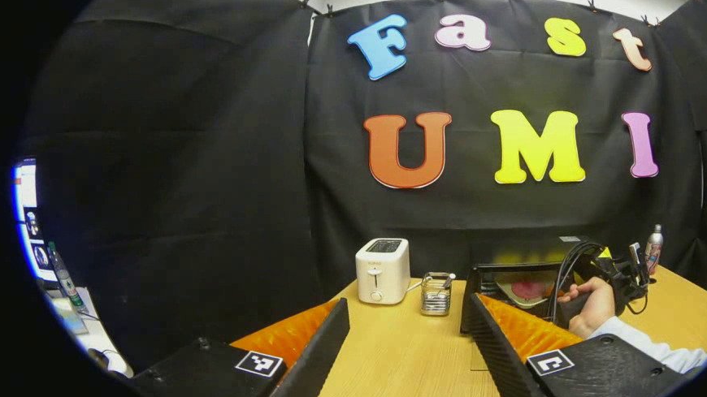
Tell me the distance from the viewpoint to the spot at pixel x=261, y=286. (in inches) 32.3
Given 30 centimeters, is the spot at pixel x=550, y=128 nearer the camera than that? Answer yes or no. no
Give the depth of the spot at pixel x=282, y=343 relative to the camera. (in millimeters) 96
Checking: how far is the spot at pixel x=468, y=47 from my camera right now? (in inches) 31.4
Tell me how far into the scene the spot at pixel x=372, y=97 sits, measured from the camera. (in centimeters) 95.5
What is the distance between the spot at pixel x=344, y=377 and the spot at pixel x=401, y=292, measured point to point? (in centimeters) 31.6
